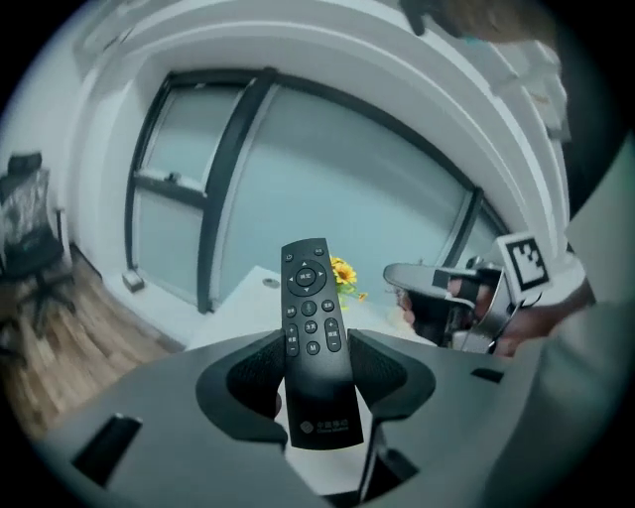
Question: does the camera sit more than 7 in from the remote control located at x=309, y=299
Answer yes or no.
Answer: no

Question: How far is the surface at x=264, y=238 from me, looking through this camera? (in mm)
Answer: 912 mm

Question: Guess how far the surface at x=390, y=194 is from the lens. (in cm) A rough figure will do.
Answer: 83 cm

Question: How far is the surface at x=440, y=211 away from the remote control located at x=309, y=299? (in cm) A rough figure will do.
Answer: 120 cm

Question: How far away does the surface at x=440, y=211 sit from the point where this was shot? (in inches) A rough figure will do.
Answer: 34 in

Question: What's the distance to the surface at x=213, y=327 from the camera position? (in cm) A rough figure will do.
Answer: 28 cm

